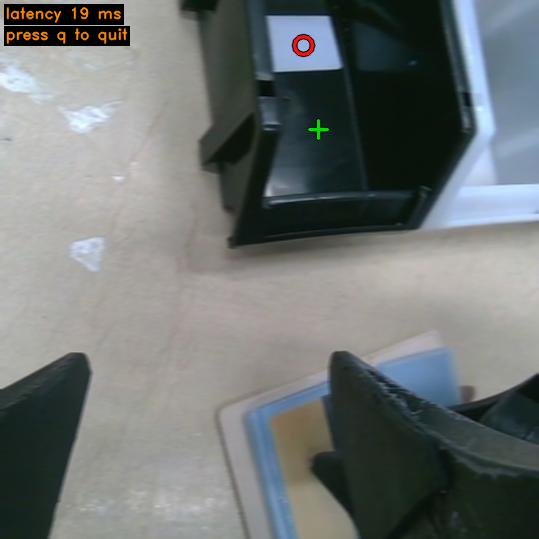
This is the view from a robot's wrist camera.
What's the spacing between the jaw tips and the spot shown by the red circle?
22.6 cm, roughly.
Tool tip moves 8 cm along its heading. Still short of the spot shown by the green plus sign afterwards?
yep
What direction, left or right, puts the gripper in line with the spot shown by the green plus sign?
Right for the spot shown by the green plus sign.
